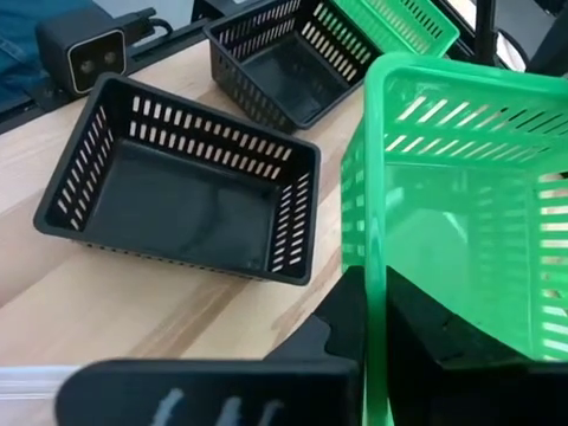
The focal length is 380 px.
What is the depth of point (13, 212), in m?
0.231
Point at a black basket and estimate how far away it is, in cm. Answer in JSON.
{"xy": [182, 187], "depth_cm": 28.5}
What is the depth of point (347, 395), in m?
0.035
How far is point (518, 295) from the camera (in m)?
0.177
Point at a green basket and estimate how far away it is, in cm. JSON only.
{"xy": [425, 36], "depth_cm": 46.9}
